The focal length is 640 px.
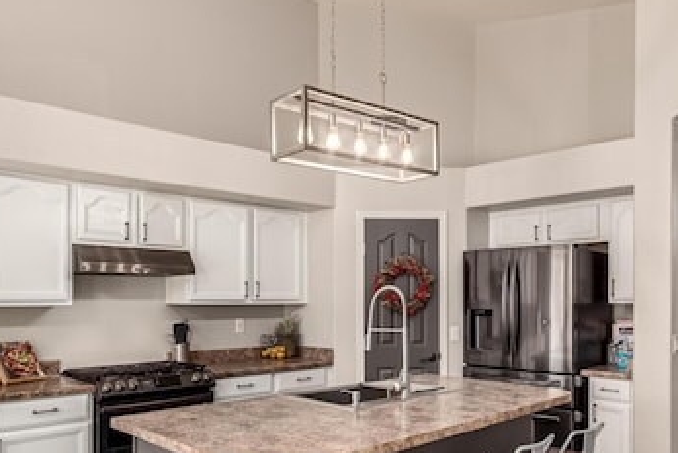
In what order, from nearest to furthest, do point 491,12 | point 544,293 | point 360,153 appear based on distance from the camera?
point 360,153
point 544,293
point 491,12

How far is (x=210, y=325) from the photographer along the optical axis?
5.04 metres

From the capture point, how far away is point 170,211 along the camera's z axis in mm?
4536

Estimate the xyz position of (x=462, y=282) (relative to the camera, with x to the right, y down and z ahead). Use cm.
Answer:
(102, 47, 526)

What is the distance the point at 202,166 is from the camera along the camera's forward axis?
450 centimetres

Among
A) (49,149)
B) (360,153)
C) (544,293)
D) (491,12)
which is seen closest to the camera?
(360,153)

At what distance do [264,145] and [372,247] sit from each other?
1.20m

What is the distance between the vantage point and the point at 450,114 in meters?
5.88

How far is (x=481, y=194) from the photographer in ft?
17.5

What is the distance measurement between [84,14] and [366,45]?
91.5 inches

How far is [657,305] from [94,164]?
3.63 metres

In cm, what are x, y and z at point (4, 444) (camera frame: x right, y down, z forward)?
(-176, 115, 332)

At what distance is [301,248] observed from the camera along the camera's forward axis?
17.5 feet

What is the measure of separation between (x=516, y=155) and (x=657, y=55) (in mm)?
1625

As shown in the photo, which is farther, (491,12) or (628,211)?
(491,12)

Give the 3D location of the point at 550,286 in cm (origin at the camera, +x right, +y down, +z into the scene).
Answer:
(152, 44, 457)

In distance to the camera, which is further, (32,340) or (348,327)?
(348,327)

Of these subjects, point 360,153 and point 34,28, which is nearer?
point 360,153

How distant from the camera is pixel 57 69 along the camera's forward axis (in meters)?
4.20

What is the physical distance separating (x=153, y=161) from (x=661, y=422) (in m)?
3.69

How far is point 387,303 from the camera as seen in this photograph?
5153mm

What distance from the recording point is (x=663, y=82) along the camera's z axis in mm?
4218

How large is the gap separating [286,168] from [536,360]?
236cm
